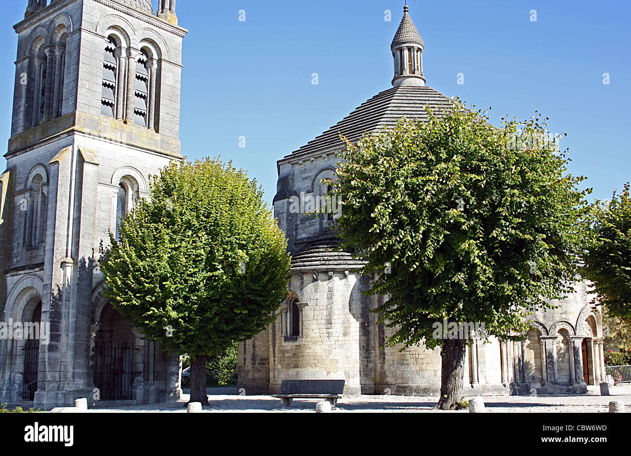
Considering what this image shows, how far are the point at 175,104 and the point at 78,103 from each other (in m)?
5.38

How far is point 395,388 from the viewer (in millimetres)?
27016

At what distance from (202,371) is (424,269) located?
9975 mm

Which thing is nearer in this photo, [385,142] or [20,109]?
[385,142]

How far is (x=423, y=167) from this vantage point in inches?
743

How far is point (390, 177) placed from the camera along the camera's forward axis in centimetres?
1875

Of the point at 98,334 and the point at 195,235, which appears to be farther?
the point at 98,334

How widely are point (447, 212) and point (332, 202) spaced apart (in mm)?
4853

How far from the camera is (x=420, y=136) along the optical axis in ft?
65.0

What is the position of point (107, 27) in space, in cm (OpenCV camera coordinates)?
(-1006, -969, 2948)

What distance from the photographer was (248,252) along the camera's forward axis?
23656 mm

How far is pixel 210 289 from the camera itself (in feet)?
74.2

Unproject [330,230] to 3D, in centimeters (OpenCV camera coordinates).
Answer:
(79, 14, 3250)

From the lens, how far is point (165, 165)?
1142 inches

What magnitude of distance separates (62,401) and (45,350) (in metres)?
2.27

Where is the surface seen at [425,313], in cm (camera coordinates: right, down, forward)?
(343, 266, 1905)

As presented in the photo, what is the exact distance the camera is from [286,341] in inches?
1134

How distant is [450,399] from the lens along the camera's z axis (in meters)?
19.0

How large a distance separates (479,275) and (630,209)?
6121 mm

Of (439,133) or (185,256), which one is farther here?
(185,256)

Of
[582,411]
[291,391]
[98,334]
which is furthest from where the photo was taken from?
[98,334]

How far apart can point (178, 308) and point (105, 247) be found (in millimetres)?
6819
